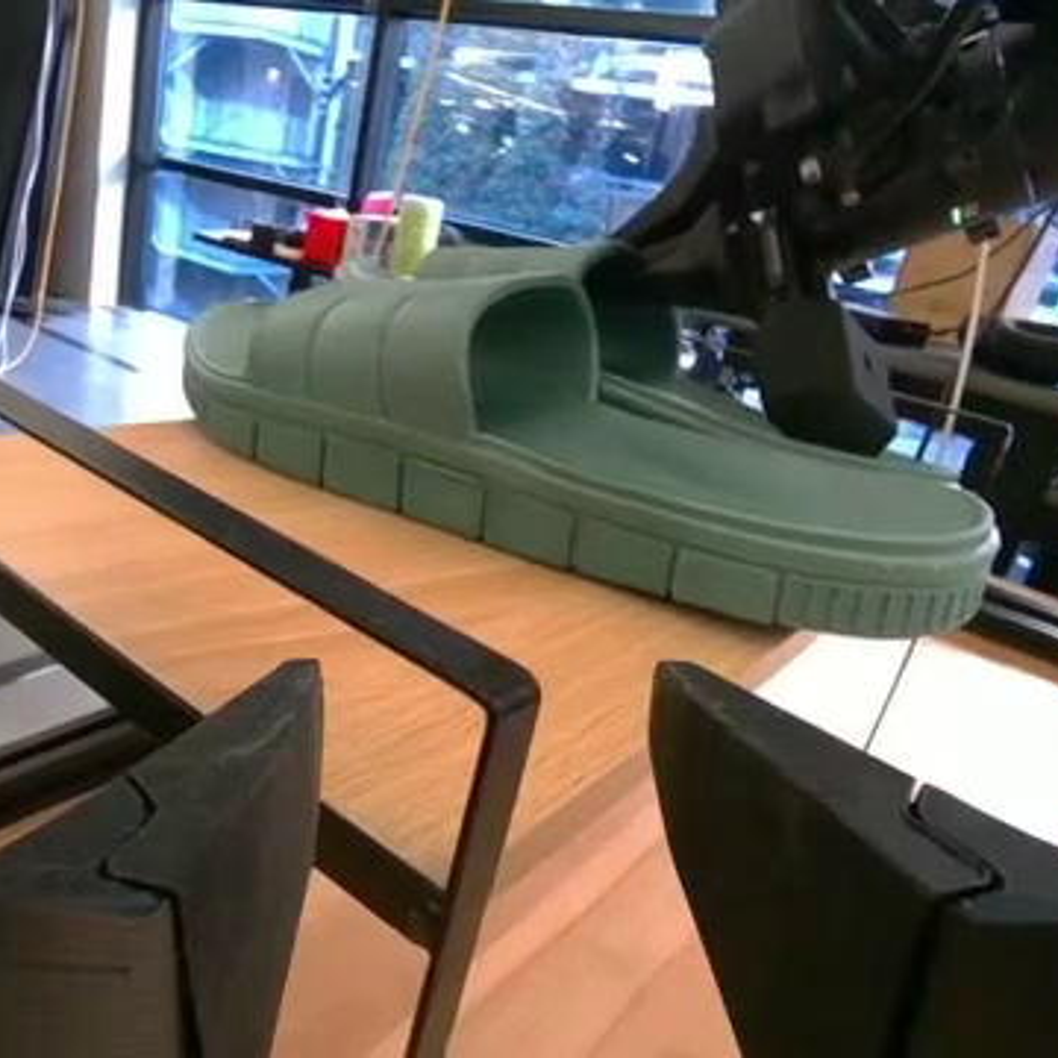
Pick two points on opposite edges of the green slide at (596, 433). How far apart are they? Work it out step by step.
Physical size ≈ 20.6 cm
Edges: (222, 308), (989, 564)
Size in pixels = √((989 - 222)² + (564 - 308)²) = 809 px
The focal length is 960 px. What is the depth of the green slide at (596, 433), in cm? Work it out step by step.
Depth = focal length · physical size / size in pixels = 960 · 20.6 / 809 = 24.4 cm
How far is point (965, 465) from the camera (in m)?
0.945
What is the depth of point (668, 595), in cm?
22.0
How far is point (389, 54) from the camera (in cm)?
373.8
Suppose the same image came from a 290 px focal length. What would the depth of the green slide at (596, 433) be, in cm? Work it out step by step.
Depth = focal length · physical size / size in pixels = 290 · 20.6 / 809 = 7.4 cm
